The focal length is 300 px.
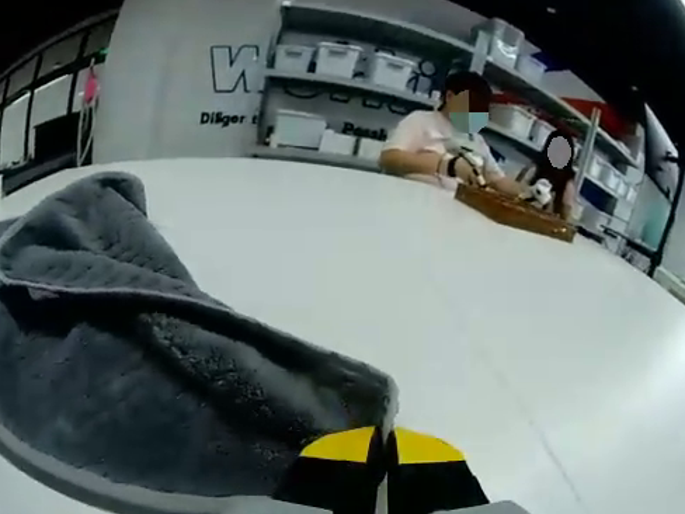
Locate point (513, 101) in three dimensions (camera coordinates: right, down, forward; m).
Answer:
(1.707, -1.708, 2.430)

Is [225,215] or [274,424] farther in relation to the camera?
[225,215]

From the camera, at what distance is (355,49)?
1652 mm

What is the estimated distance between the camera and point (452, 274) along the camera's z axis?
312mm

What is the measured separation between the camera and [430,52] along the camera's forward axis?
211.6cm

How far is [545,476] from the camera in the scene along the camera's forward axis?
9.2 centimetres

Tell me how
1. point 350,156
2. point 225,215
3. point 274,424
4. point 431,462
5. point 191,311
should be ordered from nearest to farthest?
point 431,462, point 274,424, point 191,311, point 225,215, point 350,156

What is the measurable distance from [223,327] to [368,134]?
8.775 ft

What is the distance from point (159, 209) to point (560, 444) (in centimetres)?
50.5

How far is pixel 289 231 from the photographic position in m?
0.350

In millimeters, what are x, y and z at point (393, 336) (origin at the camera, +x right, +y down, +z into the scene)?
(35, 54, 194)

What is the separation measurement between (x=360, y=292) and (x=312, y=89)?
2.568 metres

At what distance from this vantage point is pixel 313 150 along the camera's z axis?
207.4cm

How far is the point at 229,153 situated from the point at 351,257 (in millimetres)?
2534

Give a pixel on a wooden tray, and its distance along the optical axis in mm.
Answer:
(520, 211), 655 mm

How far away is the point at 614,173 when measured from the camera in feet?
7.468

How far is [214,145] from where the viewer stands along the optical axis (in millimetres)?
2359
